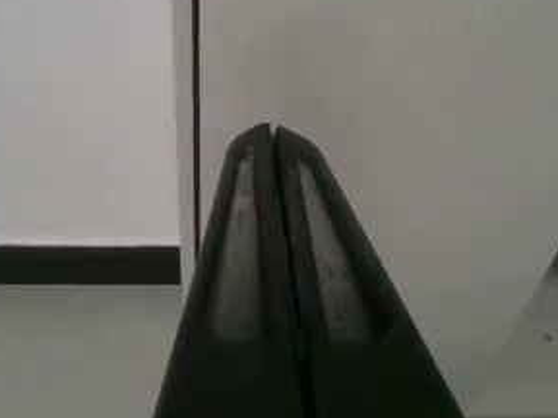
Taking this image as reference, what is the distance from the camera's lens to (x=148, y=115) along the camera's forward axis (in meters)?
0.63

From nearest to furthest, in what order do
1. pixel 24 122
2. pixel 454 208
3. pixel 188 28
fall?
pixel 188 28
pixel 454 208
pixel 24 122

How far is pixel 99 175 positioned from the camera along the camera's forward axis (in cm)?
68.6

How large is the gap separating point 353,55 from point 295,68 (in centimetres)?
2.7

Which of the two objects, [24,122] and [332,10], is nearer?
[332,10]

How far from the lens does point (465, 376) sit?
532 mm

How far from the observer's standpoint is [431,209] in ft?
1.25

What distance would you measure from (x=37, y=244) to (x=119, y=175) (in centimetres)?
15.3

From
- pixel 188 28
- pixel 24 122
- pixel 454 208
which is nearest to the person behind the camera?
pixel 188 28

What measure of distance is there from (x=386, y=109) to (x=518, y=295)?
0.665ft

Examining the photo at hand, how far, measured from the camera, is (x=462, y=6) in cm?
28.7

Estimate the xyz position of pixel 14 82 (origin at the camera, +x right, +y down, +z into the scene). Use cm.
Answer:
(-25.7, -12.3, 59.4)

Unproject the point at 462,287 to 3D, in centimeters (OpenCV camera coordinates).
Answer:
(12.0, 5.1, 44.1)

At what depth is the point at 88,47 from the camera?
574 millimetres

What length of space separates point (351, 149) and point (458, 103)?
0.188ft

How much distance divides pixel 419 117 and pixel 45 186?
0.49 metres

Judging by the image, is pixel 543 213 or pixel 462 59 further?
pixel 543 213

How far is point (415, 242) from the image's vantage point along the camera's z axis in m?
0.40

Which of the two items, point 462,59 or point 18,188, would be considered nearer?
point 462,59

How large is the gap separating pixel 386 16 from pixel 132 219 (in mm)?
512

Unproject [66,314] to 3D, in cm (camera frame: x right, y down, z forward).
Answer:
(-26.0, 12.9, 77.0)

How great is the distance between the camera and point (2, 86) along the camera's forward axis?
1.953 feet

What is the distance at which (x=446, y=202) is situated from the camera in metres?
0.38
